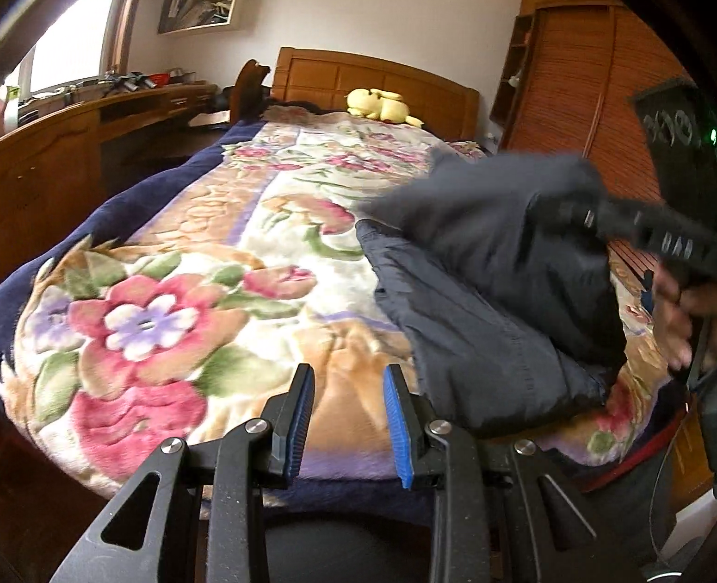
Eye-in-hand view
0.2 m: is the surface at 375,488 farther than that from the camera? no
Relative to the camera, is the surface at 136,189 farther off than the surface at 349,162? no
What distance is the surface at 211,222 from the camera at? The z-distance from the camera to the surface at 211,222 is 0.373 m.
